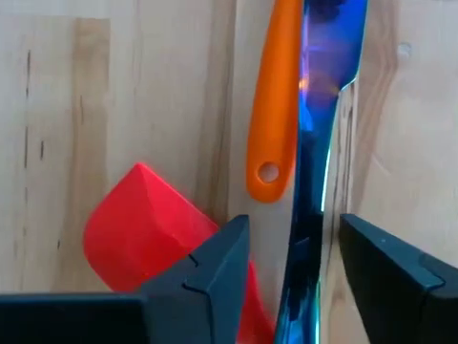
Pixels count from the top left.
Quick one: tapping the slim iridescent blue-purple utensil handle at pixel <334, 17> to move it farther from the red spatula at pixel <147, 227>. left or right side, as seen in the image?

left

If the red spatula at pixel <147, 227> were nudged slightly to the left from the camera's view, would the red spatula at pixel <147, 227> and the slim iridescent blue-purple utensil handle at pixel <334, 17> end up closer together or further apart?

further apart

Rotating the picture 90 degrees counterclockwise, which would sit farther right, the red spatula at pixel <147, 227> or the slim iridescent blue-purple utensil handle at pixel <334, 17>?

the red spatula

